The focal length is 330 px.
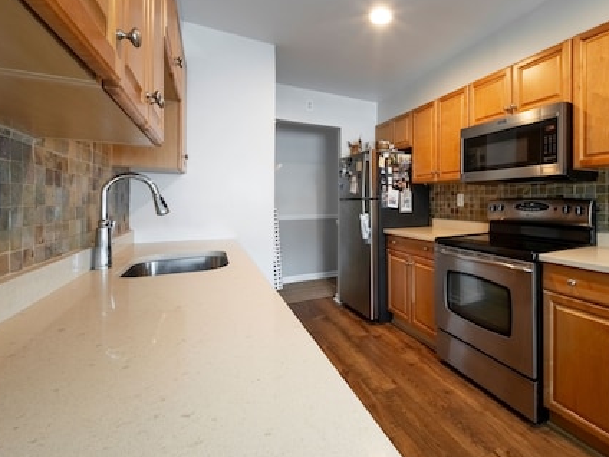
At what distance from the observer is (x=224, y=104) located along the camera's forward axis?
2.43 meters

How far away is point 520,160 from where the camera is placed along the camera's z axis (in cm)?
178

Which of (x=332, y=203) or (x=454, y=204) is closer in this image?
(x=454, y=204)

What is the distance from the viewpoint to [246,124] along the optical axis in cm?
248

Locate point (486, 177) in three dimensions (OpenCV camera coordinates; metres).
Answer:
(1.18, -0.33, 2.00)

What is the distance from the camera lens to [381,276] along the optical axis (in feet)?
9.76

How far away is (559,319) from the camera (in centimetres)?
140

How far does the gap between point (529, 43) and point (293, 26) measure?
156 centimetres

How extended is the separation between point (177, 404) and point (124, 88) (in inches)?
21.3

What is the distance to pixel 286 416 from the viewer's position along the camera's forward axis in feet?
1.42

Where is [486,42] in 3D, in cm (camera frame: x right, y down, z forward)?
(134, -136, 226)

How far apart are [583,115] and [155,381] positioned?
2102mm

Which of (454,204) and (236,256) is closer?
(236,256)

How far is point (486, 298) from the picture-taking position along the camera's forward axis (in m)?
1.78

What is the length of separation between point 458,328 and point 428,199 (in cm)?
148

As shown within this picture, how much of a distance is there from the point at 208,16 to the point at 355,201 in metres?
1.81

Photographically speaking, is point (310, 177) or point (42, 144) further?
point (310, 177)

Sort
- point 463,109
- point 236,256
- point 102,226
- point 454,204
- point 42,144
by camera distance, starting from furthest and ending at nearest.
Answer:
1. point 454,204
2. point 463,109
3. point 236,256
4. point 102,226
5. point 42,144

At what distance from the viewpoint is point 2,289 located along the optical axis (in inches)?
33.7

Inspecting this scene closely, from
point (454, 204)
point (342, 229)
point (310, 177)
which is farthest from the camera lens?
point (310, 177)

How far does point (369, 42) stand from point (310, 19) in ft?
1.66

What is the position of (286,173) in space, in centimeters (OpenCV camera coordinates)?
(-19, -74, 449)

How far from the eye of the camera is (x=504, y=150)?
6.17 feet
